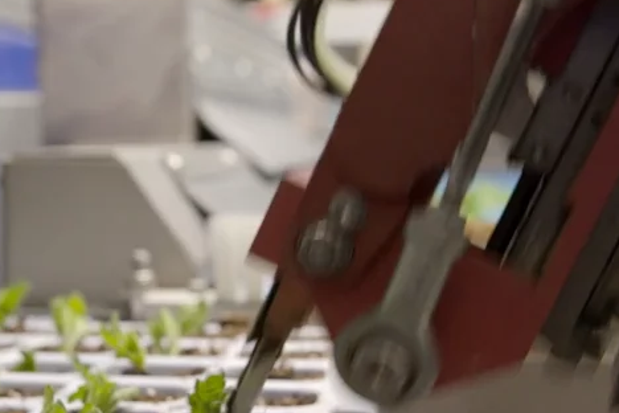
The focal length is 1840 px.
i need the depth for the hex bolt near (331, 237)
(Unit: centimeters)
35.1 cm
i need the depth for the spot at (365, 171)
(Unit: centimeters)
35.5 cm
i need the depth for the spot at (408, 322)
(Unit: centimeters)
33.3 cm
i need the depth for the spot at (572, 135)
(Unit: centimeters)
34.4 cm
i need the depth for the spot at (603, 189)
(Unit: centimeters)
33.6 cm
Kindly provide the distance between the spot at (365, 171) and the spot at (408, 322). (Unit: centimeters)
3.7 cm
